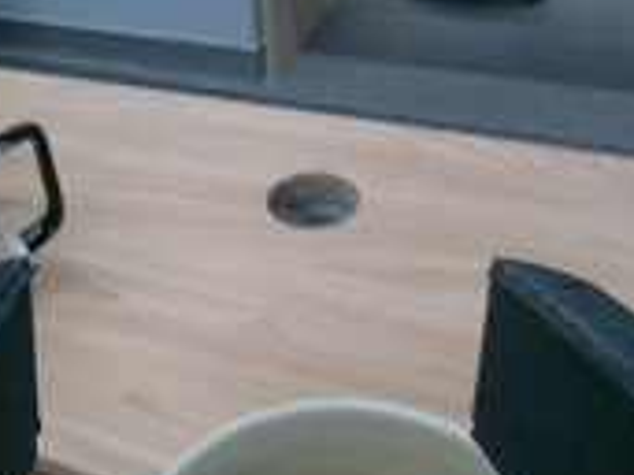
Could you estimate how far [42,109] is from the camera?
527 mm

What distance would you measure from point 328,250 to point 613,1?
5.639ft

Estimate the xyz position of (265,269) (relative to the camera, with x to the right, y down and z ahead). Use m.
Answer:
(-0.027, 0.016, 0.397)

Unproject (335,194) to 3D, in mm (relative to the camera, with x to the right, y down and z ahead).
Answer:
(8, -23, 445)

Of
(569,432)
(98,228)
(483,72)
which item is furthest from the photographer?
(483,72)

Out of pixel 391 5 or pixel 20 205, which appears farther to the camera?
pixel 391 5

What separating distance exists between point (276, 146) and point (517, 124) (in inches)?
45.79

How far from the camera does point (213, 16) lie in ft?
5.517

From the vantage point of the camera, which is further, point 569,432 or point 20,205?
point 20,205

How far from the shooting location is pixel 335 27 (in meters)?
1.897

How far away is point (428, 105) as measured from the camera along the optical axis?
1625 millimetres

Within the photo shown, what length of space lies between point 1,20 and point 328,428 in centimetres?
188.1

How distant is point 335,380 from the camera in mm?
342

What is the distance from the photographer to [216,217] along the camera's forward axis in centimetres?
43.1

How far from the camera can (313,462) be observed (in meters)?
0.251

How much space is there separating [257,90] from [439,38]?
42.7 cm

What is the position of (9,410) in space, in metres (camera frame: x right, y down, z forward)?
(-0.033, 0.018, 0.081)

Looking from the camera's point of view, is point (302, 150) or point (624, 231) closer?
point (624, 231)

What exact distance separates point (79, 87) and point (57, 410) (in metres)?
0.289

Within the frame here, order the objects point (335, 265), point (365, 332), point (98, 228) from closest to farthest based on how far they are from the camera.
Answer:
point (365, 332) < point (335, 265) < point (98, 228)

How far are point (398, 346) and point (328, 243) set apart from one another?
0.253 feet

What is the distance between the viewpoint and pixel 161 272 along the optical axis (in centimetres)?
39.7

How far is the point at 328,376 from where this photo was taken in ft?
1.127
